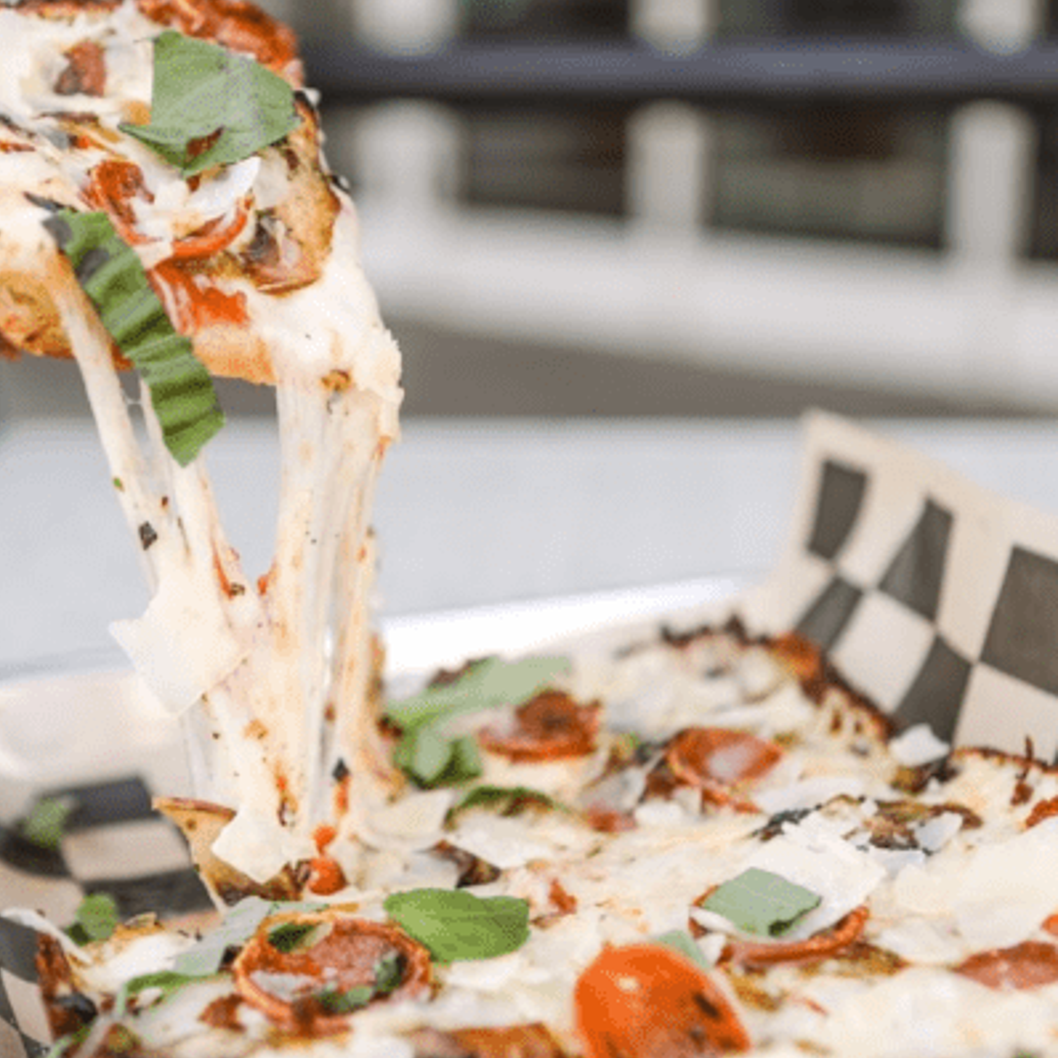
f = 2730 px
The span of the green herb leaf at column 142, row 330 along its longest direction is 4.7 cm.
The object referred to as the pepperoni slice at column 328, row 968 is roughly 3.2 cm long.
